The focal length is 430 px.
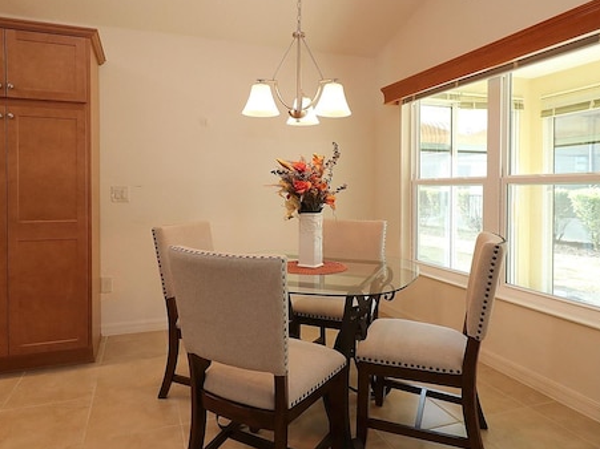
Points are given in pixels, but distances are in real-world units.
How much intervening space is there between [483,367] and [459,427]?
2.81ft

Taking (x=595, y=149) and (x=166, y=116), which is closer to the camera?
(x=595, y=149)

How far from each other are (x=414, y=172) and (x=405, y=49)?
1024mm

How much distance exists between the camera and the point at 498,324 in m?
2.81

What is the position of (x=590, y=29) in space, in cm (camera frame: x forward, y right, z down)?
(211, 139, -94)

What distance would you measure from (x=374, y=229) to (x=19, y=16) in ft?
9.61

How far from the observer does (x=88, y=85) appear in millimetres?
2718

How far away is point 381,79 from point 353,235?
1.84 meters

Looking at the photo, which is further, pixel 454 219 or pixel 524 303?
pixel 454 219

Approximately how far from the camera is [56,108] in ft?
8.75

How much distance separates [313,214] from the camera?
227 centimetres

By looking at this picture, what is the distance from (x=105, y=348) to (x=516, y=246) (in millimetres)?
2944

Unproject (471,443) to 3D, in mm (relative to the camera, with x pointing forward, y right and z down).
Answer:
(1738, 679, 867)

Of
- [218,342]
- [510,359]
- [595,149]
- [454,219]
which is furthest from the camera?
[454,219]

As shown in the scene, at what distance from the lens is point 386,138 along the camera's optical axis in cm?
398

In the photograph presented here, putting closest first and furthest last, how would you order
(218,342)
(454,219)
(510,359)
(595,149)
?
(218,342) → (595,149) → (510,359) → (454,219)

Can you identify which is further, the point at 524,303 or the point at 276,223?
the point at 276,223

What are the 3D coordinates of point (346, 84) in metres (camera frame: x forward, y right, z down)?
(4.05, 0.43, -1.31)

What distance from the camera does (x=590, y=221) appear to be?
94.6 inches

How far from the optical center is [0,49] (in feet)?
8.29

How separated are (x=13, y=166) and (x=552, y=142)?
10.6 ft

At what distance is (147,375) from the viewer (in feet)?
8.85

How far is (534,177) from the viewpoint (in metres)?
2.63
